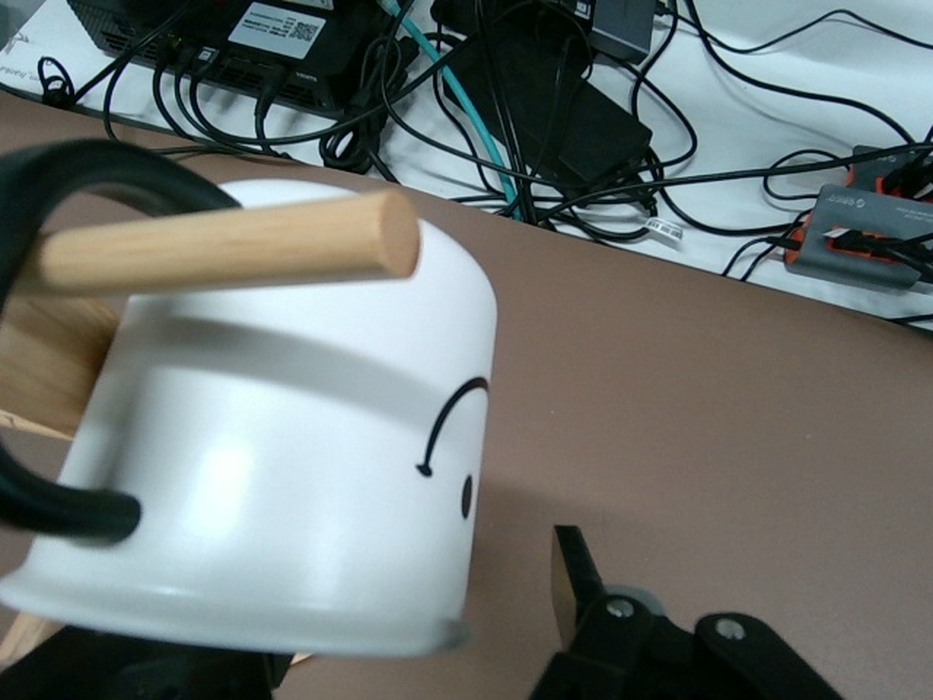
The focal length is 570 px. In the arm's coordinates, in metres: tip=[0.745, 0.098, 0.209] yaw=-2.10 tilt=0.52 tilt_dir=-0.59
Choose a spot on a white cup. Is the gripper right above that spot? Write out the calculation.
White cup: pixel (289, 430)
Going straight down, the gripper lands at: (435, 569)
Gap right in the image ≈ -0.022 m
Gap up in the image ≈ 0.016 m
Image right, in the arm's axes = (cos(yaw), sin(yaw)) = (cos(-2.10), sin(-2.10)) = (-0.505, -0.863)
Image up, in the arm's axes = (-sin(yaw), cos(yaw)) = (0.863, -0.505)
Move = gap right · image right + gap up · image up = -0.022 · (-0.505, -0.863) + 0.016 · (0.863, -0.505) = (0.025, 0.011) m
Goal = tip + move = (0.745, 0.098) + (0.025, 0.011) = (0.770, 0.109) m
Distance to move = √(0.025² + 0.011²) = 0.027 m
Lined up (within 0.02 m)? 0.027 ≥ 0.02, so no
